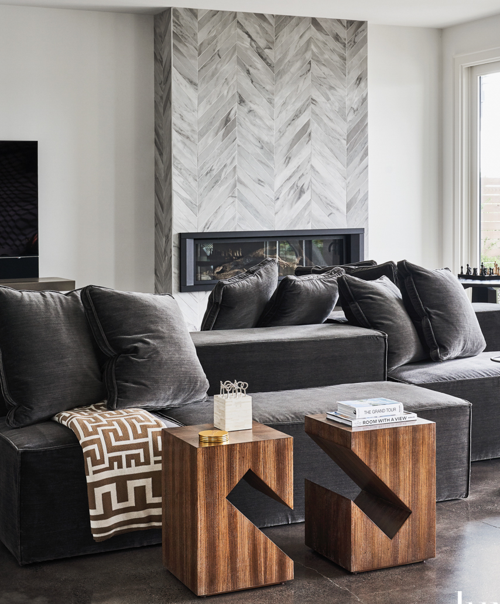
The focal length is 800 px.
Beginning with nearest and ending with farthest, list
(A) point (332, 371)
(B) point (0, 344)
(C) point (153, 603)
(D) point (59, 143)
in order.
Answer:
1. (C) point (153, 603)
2. (B) point (0, 344)
3. (A) point (332, 371)
4. (D) point (59, 143)

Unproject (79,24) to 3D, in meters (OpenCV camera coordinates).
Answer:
(-1.36, -2.21, 6.41)

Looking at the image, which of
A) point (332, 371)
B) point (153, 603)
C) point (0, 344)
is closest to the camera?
point (153, 603)

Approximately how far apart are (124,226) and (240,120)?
1.30m

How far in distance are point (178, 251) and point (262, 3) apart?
207cm

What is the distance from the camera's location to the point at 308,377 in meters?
3.41

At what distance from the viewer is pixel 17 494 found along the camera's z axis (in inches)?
98.3

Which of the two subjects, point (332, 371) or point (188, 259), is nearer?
point (332, 371)

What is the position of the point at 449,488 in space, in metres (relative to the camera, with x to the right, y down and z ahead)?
(0.77, 0.72, 3.07)

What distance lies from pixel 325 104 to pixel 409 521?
16.7ft

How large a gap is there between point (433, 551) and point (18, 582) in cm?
127

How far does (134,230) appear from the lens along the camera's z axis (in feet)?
22.0

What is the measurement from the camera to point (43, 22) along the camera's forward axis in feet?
20.6

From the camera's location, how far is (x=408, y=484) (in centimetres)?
246

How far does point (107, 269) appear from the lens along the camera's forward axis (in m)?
6.62

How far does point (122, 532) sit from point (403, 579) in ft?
2.91

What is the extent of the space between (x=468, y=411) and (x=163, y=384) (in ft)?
3.89

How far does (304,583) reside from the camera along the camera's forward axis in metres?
2.36

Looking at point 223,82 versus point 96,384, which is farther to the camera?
point 223,82

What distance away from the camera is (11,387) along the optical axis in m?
2.77

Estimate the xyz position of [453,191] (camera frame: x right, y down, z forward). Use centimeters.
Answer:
(193, -105, 758)

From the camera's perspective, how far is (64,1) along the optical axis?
6.12 metres

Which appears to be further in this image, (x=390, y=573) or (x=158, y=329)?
(x=158, y=329)
